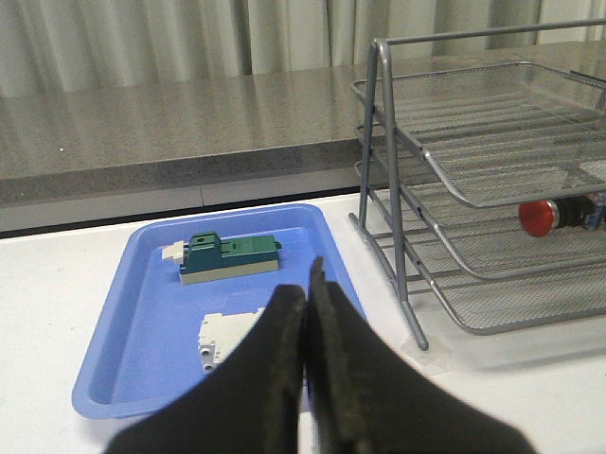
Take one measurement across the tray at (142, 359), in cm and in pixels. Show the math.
True size ≈ 29.7 cm
Opposite edges: (89, 346), (330, 233)
Size in pixels = sqrt((330 - 89)^2 + (346 - 233)^2) = 266 px
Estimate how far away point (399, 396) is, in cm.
7.0
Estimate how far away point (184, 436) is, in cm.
6.1
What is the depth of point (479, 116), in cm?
57.1
